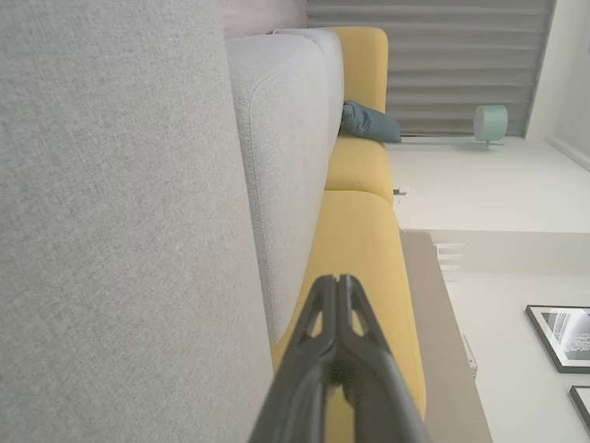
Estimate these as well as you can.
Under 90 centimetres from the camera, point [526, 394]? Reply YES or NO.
NO
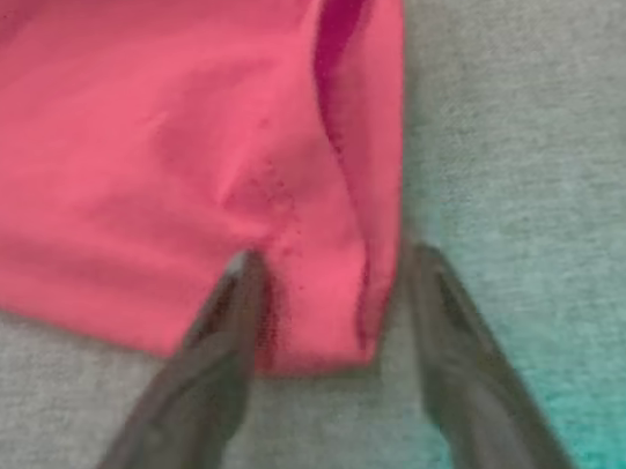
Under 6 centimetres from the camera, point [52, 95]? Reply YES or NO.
NO
